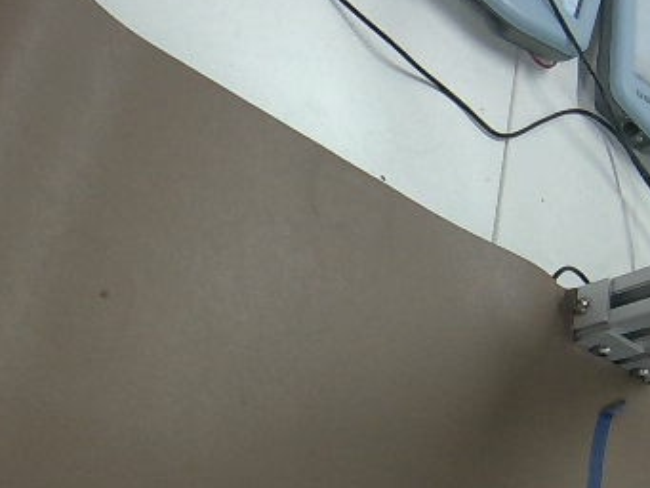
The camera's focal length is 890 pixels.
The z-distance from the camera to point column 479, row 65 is 70 cm.
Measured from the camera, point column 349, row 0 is 63 cm away.
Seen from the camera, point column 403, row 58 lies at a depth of 64 cm.
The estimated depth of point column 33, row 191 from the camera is 33 cm.
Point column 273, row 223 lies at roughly 39 cm from the camera.
